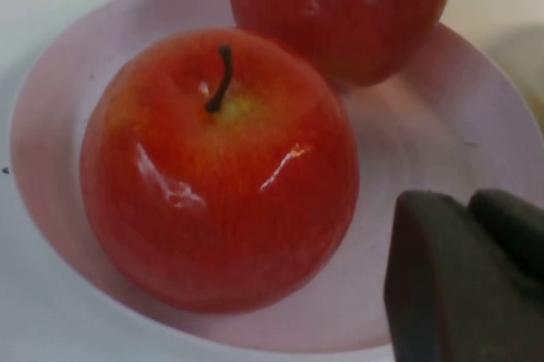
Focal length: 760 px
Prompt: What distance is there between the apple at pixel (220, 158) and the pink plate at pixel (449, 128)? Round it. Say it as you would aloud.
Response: five inches

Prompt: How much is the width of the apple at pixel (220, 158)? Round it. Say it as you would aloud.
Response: three inches

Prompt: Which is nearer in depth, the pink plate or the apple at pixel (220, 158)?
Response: the apple

